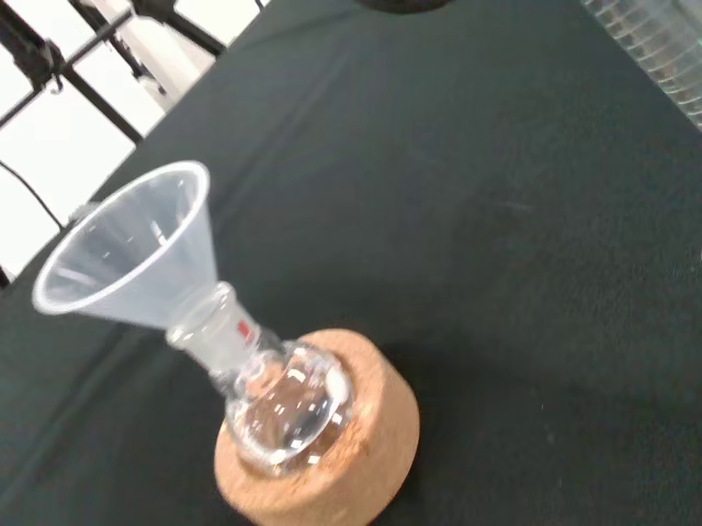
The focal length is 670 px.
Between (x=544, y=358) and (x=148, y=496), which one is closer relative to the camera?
(x=544, y=358)

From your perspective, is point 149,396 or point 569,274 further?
point 149,396

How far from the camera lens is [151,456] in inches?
13.65

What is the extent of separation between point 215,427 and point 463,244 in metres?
0.15

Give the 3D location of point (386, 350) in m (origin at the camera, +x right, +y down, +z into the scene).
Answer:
(0.015, 0.040, 0.307)

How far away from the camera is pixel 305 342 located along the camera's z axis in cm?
26.6

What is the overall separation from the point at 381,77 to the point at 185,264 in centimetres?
33.9

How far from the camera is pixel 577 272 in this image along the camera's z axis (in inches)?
11.01

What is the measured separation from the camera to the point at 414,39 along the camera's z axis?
1.712 feet

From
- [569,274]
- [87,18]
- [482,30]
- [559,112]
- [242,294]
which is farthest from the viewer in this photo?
[87,18]

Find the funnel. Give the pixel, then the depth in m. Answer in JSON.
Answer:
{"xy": [126, 252], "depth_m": 0.242}

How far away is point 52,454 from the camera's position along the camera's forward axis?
397mm

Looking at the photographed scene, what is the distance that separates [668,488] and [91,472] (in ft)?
0.95

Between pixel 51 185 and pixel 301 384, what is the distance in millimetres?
2506

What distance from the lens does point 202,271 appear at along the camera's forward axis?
218 millimetres

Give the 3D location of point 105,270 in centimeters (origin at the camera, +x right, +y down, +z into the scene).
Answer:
(-8.8, 0.2, 23.8)

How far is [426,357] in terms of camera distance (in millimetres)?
291

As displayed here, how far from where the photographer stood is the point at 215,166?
56.4 cm
